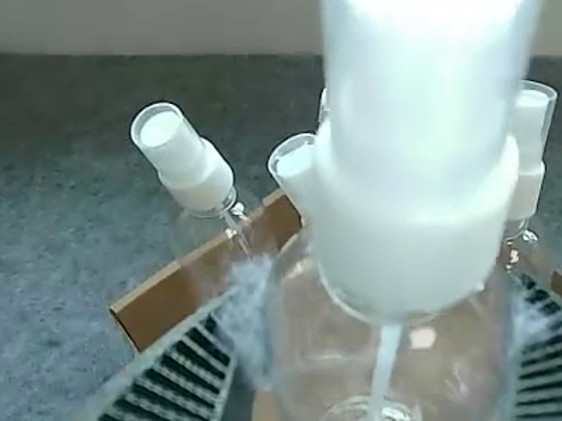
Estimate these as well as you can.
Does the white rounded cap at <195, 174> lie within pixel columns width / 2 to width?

No

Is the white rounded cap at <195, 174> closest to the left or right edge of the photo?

Left

